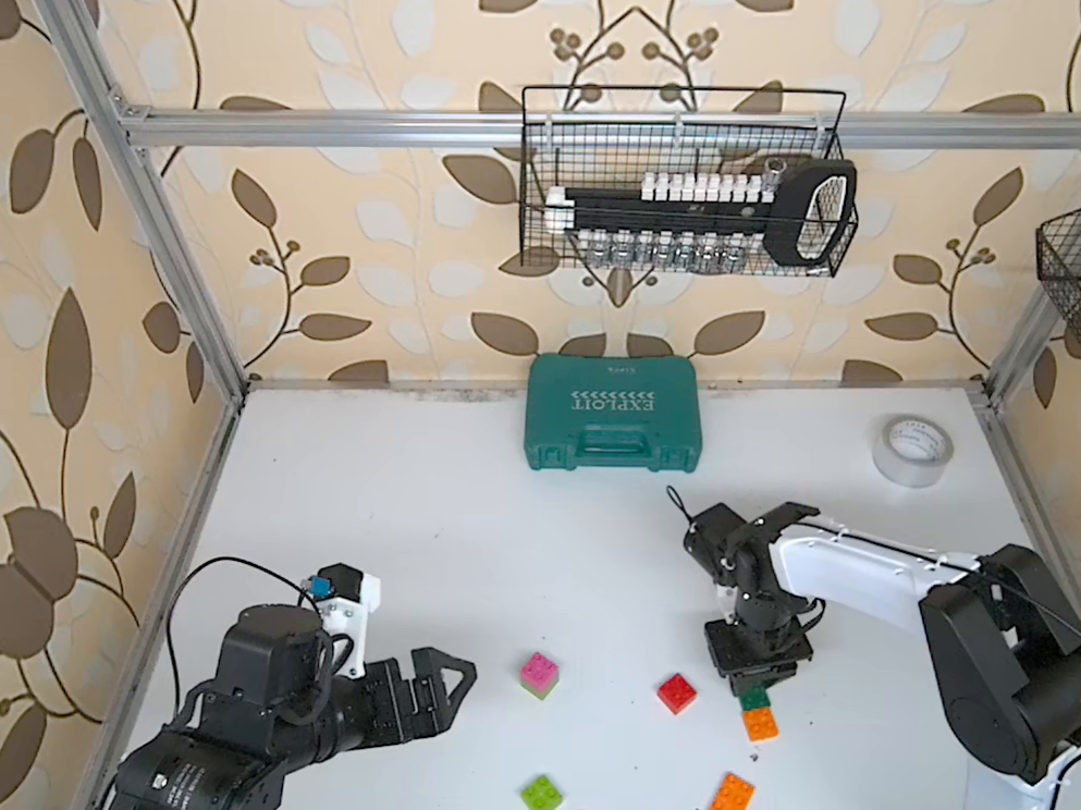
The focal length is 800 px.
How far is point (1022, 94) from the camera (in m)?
0.910
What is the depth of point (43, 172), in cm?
84.2
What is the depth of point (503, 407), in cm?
120.2
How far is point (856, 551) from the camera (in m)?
0.629
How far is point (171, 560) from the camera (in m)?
1.100
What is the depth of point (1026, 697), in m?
0.513
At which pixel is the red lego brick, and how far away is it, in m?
(676, 692), 0.905 m
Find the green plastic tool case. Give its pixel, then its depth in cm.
(582, 413), 114.1 cm
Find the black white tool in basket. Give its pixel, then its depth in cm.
(800, 211), 84.8 cm
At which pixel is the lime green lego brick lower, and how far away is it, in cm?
(541, 797), 83.5 cm
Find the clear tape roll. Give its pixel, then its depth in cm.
(909, 450), 114.3 cm
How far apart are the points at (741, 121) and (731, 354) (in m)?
0.388
